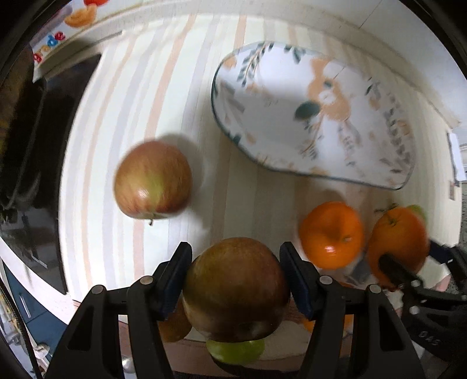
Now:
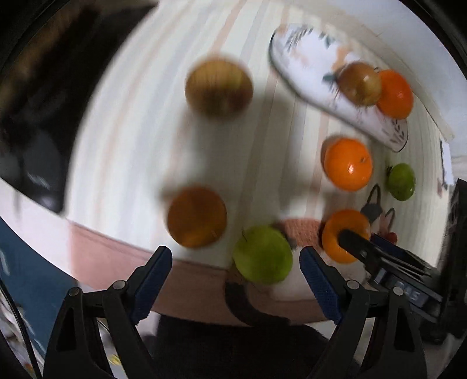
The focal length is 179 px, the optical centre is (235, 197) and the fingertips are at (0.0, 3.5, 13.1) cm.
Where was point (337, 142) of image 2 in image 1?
[316, 209]
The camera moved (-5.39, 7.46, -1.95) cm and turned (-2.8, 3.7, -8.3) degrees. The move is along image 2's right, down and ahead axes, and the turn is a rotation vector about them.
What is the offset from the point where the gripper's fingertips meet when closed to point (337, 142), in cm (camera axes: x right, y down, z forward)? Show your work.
Match in image 1: (316, 209)
Lens distortion: too large to triangulate
Depth ≈ 16.5 cm
Right of the camera ≈ 11.1 cm
Down from the camera ≈ -6.0 cm
Offset = (right, down, depth) - fingertips = (11.1, -6.0, 16.5) - (0.0, 3.5, 13.1) = (11.1, -9.5, 3.4) cm
Between the fingers? no
